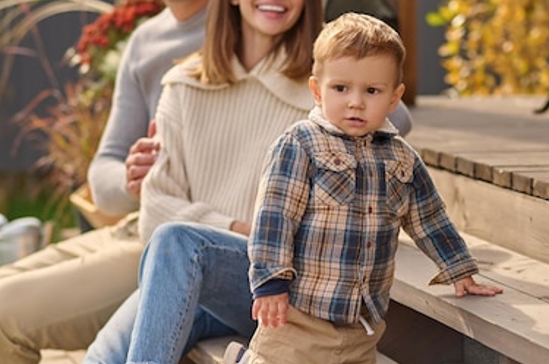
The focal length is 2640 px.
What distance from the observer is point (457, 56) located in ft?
49.6

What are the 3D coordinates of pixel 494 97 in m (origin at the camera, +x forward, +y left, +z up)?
(10.16, -0.84, 0.33)

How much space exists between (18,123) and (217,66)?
9736 mm

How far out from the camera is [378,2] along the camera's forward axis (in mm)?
9098

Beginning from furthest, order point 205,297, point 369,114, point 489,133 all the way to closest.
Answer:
point 489,133
point 205,297
point 369,114

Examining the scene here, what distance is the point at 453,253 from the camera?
16.0 feet

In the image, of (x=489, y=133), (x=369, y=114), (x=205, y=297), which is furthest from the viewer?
(x=489, y=133)

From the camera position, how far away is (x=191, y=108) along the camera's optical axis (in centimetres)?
575

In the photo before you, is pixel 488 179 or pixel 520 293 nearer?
pixel 520 293

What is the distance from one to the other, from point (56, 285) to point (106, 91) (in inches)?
120

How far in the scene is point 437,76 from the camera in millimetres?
15449

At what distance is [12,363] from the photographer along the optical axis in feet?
19.5

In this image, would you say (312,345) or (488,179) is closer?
(312,345)

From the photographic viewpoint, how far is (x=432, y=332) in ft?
18.9

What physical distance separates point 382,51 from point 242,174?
3.90 ft

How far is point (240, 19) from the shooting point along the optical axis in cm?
580

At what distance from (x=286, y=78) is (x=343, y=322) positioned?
1048 millimetres

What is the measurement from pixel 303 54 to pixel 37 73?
10.1 m

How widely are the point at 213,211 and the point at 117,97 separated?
113cm

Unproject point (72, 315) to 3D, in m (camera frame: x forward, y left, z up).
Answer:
(5.93, 0.45, -0.30)

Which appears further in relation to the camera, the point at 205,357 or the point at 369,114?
the point at 205,357

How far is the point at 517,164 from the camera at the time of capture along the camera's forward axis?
6120 millimetres

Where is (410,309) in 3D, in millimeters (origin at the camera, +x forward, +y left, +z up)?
(5714, -295, -276)
